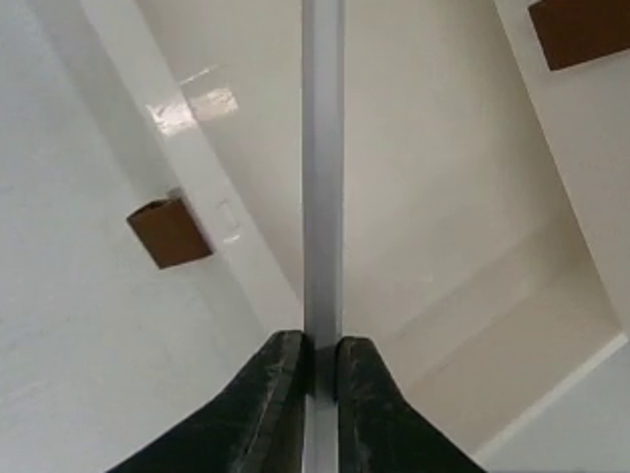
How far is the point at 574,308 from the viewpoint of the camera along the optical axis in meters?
0.32

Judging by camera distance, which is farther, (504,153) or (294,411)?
(504,153)

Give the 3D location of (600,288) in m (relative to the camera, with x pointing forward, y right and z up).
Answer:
(0.323, 0.120, -0.022)

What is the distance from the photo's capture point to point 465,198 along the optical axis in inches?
13.17

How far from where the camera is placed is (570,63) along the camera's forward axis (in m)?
0.23

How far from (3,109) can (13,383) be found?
94 millimetres

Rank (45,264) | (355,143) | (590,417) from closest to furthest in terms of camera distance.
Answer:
(45,264), (355,143), (590,417)

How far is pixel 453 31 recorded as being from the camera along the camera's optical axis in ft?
1.07

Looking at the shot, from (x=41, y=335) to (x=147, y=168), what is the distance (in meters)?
0.07

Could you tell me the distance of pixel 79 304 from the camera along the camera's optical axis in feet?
0.93

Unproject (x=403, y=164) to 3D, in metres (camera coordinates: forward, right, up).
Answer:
(0.322, 0.037, 0.029)

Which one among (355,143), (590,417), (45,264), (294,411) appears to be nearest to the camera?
(294,411)

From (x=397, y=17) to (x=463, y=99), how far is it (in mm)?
45

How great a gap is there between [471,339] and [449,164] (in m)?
0.08

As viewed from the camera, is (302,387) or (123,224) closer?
(302,387)

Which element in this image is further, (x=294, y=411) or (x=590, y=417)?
(x=590, y=417)

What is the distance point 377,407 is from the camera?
10.3 cm

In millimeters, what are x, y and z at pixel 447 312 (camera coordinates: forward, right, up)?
(338, 58, -33)

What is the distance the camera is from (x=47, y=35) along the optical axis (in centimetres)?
27.3

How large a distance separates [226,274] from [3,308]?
8.0 cm

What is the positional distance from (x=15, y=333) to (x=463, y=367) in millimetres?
174

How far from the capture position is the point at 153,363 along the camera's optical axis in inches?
11.61

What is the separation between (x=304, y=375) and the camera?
0.13 m
